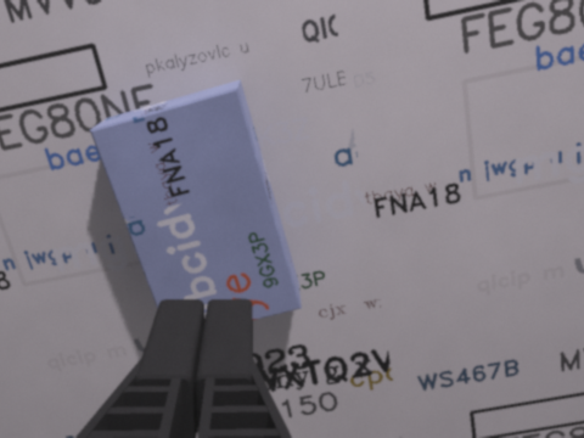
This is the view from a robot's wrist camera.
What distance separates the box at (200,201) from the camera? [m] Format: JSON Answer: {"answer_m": 0.226}
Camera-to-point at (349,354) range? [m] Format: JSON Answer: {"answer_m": 0.281}
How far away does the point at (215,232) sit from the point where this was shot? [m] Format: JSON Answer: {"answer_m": 0.230}
